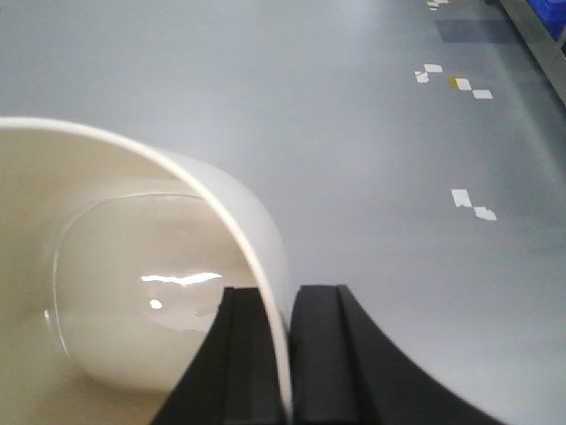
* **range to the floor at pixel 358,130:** 1525 mm
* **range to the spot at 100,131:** 121 mm
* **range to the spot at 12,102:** 1654 mm
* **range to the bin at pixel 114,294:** 183 mm
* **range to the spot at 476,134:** 1502 mm
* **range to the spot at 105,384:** 175 mm
